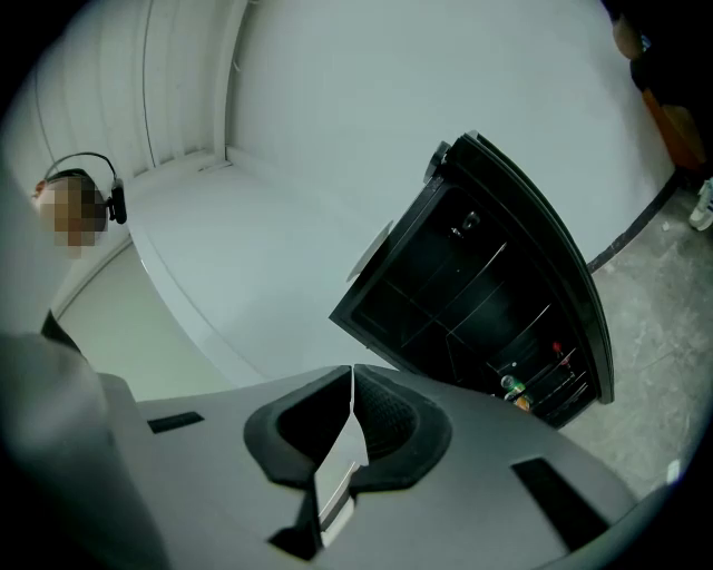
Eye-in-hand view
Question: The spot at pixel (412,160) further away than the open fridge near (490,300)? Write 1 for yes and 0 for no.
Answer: 1

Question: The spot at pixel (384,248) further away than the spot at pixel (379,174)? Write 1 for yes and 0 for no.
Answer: 0

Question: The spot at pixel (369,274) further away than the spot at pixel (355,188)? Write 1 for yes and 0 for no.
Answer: 0

